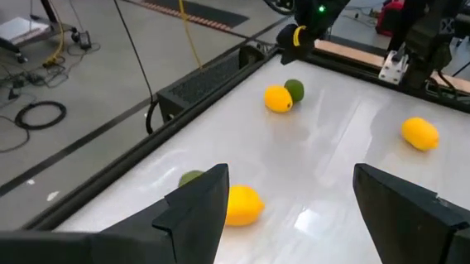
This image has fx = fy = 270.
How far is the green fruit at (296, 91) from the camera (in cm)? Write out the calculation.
Actual size ≈ 4.8 cm
Opposite edges: (290, 79), (301, 99)
Size in the image = √((301 - 290)² + (99 - 79)²) = 23 px
Depth = focal length × actual size / size in the image = 270 × 4.8 / 23 = 56.3 cm
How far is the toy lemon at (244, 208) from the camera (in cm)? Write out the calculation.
Actual size ≈ 5.2 cm
Opposite edges: (244, 185), (244, 225)
Size in the image = 225 - 185 = 40 px
Depth = focal length × actual size / size in the image = 270 × 5.2 / 40 = 35.1 cm
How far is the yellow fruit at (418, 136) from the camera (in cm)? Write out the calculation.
Actual size ≈ 5.1 cm
Opposite edges: (412, 145), (428, 122)
Size in the image = √((428 - 412)² + (145 - 122)²) = 28 px
Depth = focal length × actual size / size in the image = 270 × 5.1 / 28 = 49.2 cm
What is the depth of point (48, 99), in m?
1.838
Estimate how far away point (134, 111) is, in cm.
181.5
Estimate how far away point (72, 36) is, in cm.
243.4
